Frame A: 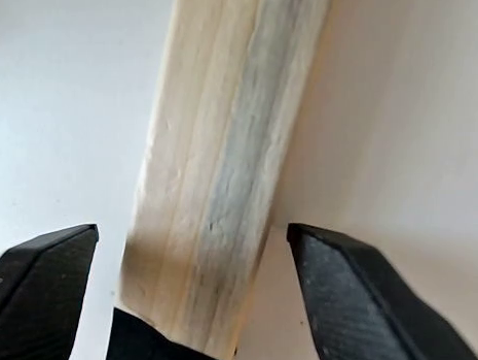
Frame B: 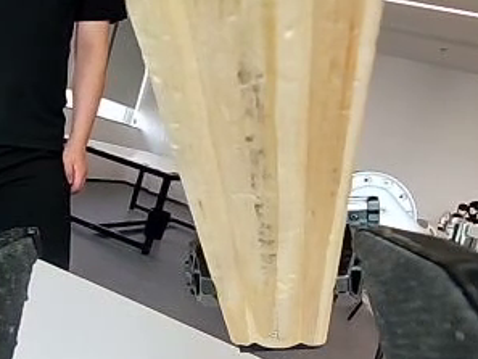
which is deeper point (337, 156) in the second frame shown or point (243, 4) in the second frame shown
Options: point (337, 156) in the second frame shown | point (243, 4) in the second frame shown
point (337, 156) in the second frame shown
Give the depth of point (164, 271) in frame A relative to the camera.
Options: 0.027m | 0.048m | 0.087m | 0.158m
0.087m
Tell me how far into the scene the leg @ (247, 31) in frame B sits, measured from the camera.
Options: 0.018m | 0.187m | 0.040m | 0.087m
0.087m
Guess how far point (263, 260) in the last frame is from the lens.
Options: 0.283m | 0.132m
0.132m
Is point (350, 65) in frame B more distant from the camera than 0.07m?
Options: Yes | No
Yes
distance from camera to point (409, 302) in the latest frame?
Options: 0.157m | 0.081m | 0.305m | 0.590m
0.081m
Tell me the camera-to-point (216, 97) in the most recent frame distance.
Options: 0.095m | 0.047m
0.095m
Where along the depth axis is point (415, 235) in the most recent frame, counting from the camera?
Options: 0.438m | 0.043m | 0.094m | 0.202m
0.094m
